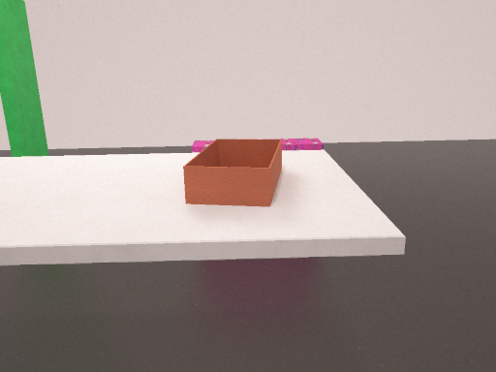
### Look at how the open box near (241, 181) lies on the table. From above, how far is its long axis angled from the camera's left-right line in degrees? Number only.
81

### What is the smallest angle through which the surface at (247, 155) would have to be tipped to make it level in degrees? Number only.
90

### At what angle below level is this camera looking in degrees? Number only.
17

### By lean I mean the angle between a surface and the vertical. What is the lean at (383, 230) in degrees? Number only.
90

